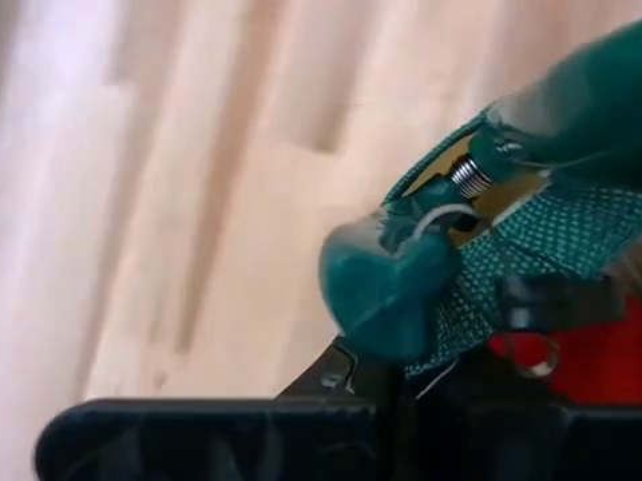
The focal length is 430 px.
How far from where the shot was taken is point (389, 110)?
0.660ft

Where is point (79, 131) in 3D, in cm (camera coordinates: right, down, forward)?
(-11.0, -5.0, 20.7)

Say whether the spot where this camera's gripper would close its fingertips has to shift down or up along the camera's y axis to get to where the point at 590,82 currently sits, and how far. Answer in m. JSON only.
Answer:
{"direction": "up", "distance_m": 0.041}

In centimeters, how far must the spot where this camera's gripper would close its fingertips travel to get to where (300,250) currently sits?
10.5

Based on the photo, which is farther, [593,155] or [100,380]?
[100,380]

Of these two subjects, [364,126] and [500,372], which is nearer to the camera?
[500,372]

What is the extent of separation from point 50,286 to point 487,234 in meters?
0.21

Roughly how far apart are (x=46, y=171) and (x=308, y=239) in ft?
0.41

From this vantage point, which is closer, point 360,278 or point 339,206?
point 360,278

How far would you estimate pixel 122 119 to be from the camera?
0.21m

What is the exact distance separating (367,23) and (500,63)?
0.07m

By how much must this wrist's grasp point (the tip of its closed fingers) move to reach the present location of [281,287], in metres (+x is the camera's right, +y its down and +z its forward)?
(-0.038, 0.003, 0.101)

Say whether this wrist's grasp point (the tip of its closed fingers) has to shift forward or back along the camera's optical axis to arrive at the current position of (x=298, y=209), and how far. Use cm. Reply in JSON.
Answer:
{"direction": "forward", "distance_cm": 9.9}

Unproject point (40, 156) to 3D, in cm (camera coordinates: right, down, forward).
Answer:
(-12.8, -3.8, 20.8)

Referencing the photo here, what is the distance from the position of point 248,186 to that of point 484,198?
0.491 ft

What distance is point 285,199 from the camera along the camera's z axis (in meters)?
0.21

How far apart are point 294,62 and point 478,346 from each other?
169mm

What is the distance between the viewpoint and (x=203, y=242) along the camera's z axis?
0.691ft

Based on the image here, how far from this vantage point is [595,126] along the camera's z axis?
5.5 centimetres

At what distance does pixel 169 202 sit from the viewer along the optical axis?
21.0 centimetres

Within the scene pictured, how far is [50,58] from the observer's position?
0.675ft

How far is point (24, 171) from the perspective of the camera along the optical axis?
209 mm

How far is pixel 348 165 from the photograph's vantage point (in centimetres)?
20.4

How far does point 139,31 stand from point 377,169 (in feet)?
0.41

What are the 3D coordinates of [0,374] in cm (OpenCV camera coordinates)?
(-15.0, 6.3, 21.4)
